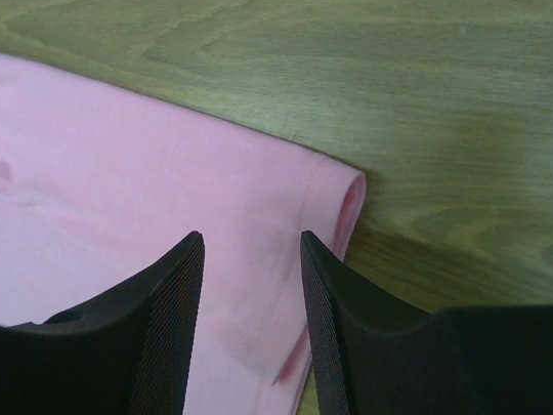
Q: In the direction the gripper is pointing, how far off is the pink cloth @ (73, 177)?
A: 3 inches.
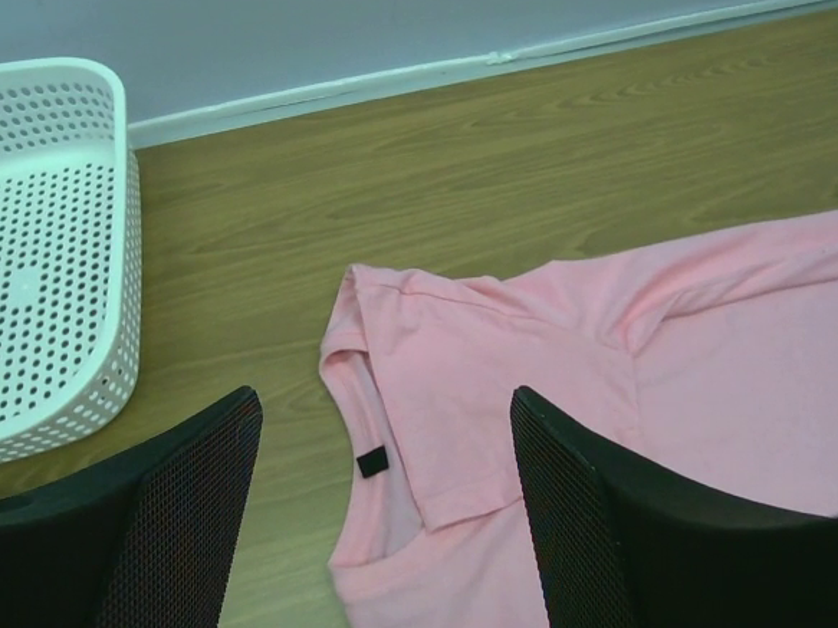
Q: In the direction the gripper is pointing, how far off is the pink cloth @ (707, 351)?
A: 7 inches.
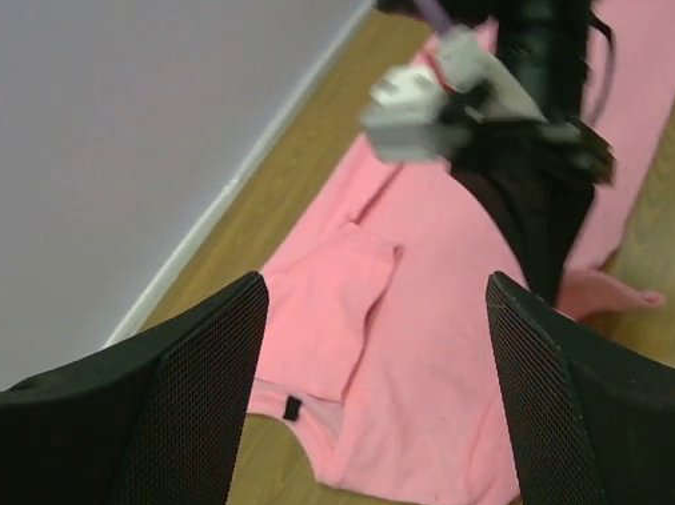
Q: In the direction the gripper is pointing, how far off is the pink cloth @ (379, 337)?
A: 5 inches.
